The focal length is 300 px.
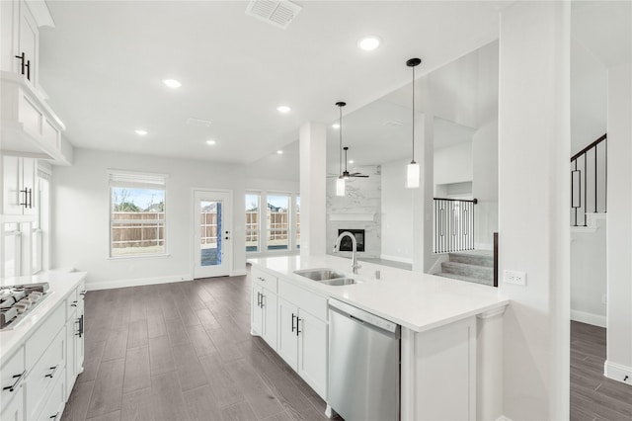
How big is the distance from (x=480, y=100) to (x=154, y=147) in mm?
5750

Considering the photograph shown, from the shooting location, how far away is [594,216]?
12.2 feet

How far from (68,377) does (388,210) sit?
798cm

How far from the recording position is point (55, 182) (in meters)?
5.43

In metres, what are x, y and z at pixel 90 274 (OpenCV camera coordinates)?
(-4.39, 1.24, 5.75)

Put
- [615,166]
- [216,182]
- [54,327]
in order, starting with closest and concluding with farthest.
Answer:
1. [54,327]
2. [615,166]
3. [216,182]

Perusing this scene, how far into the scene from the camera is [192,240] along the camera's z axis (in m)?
6.78

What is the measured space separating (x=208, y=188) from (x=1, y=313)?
5.79 metres

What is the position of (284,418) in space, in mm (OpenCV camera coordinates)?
(-221, 1477, 2098)

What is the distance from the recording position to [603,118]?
4.67 meters

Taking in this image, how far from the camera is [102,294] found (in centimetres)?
544

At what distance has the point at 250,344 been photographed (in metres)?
3.33

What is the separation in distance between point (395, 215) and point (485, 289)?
22.0 feet

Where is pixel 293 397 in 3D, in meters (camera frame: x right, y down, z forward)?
(-0.18, 1.48, 2.34)

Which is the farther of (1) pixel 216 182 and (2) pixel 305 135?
(1) pixel 216 182

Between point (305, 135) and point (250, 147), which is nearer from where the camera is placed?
point (305, 135)

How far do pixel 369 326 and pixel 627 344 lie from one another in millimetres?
2513

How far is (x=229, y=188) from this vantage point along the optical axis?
7.29 m

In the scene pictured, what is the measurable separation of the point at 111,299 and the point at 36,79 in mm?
4299

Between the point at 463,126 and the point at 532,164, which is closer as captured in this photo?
the point at 532,164

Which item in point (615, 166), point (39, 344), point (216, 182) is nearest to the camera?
point (39, 344)

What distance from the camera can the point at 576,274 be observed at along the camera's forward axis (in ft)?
12.8

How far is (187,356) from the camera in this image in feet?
10.0
